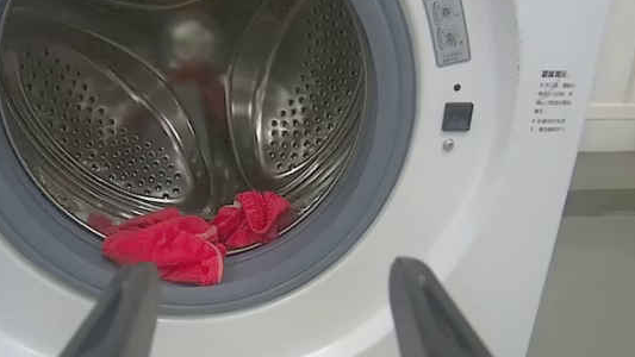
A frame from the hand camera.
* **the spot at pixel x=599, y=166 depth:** 152.2 centimeters
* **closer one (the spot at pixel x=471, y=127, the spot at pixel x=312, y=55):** the spot at pixel x=471, y=127
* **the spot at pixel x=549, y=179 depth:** 45.7 centimeters
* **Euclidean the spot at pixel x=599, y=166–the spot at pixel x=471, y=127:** 122.6 centimeters
